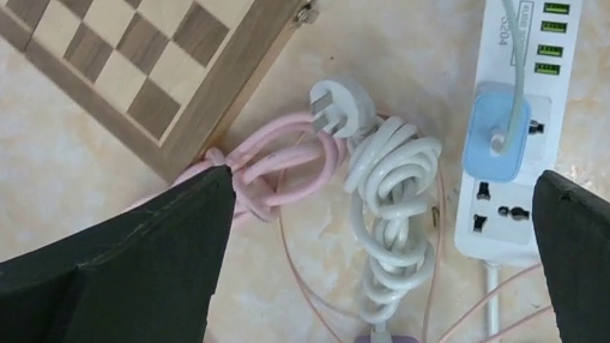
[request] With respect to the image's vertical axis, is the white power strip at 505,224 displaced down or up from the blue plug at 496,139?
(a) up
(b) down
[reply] b
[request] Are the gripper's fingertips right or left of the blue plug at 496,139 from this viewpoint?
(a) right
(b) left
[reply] b
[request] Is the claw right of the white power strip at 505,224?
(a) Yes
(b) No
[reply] b
